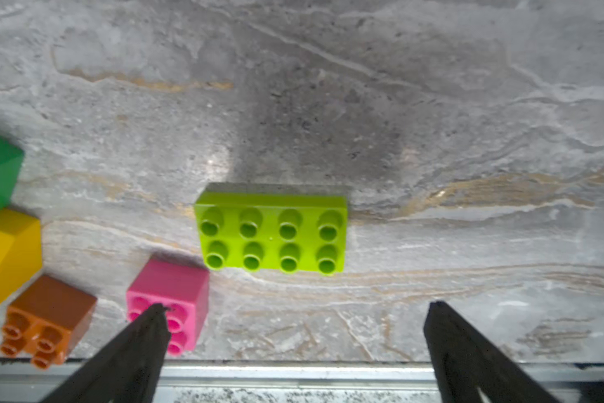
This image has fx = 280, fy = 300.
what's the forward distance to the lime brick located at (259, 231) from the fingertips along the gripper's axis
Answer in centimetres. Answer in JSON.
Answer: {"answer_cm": 2.6}
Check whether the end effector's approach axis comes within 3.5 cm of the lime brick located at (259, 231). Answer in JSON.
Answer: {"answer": true}
